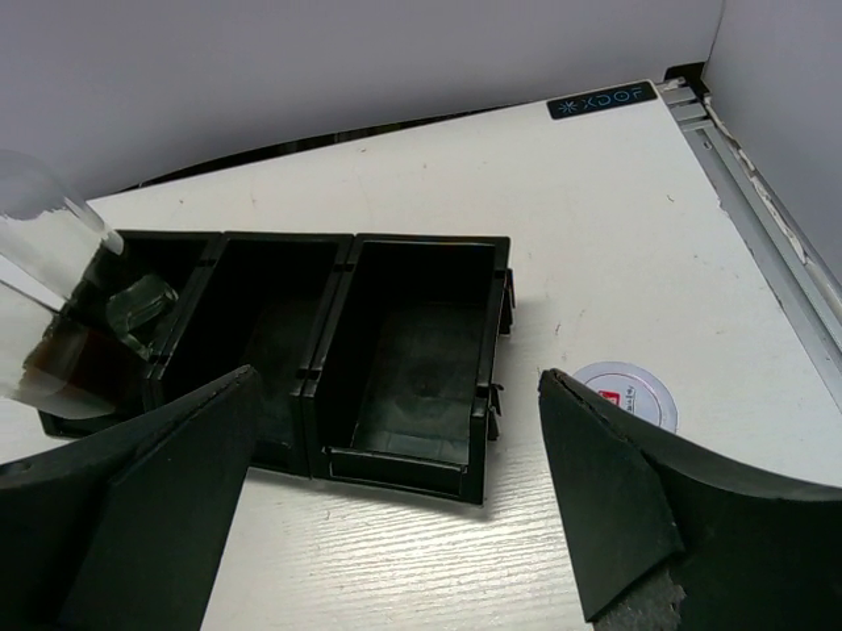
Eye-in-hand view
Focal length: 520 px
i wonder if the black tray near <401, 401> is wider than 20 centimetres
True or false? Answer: False.
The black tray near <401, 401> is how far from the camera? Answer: Approx. 40.3 centimetres.
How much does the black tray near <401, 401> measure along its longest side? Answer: Approx. 17.9 centimetres.
